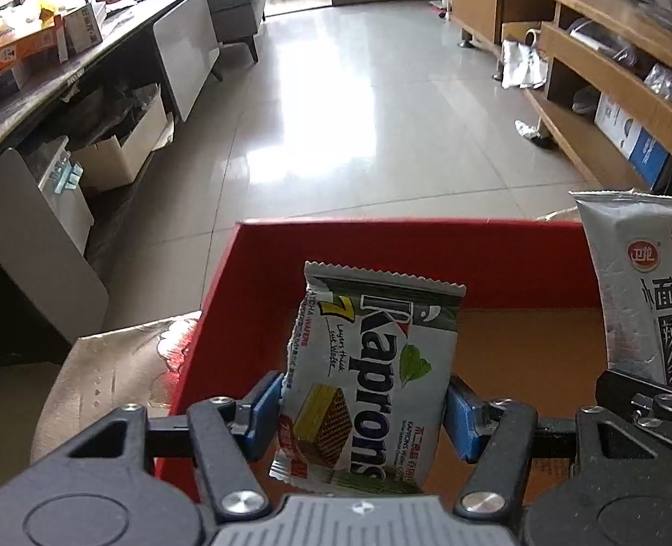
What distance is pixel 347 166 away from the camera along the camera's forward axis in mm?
843

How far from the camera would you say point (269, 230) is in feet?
0.731

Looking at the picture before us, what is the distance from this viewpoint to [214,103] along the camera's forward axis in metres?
1.180

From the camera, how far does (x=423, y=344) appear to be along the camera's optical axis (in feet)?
0.411

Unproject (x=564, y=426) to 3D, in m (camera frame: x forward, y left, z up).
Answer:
(0.086, -0.057, -0.038)

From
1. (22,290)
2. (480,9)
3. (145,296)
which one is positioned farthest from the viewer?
(480,9)

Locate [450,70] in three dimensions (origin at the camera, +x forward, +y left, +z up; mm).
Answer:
(1172, -359, 659)

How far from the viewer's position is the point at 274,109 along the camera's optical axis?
42.75 inches

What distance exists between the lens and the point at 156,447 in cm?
8.9

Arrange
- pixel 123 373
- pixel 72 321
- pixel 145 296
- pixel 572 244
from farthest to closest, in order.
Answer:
pixel 145 296 → pixel 72 321 → pixel 123 373 → pixel 572 244

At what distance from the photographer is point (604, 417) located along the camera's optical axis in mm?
80

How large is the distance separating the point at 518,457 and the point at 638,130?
70.5cm

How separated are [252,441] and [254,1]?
1.572 m

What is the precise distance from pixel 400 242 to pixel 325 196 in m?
0.584

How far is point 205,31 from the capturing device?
1.086 meters

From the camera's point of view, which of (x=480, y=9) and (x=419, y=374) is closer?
(x=419, y=374)

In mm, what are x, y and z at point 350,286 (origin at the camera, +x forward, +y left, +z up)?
(133, -5, -4)

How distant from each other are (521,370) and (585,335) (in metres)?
0.051

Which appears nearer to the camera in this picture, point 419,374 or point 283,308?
point 419,374

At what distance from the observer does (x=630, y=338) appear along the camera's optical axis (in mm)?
119

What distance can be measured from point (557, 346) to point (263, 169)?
77.3cm

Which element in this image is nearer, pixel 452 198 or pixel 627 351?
pixel 627 351
